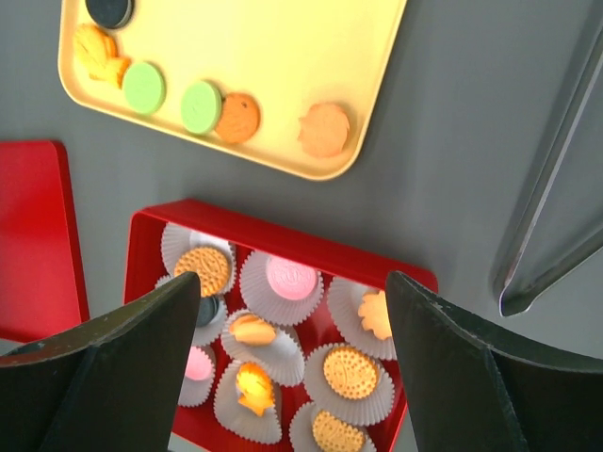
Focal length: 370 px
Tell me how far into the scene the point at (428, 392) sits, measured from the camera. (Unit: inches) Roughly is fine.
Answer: 4 in
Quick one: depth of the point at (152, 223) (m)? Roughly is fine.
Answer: 0.32 m
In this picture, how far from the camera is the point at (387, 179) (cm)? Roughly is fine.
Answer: 29 cm
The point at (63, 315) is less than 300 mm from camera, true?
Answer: Nope
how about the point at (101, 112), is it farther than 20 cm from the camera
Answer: Yep
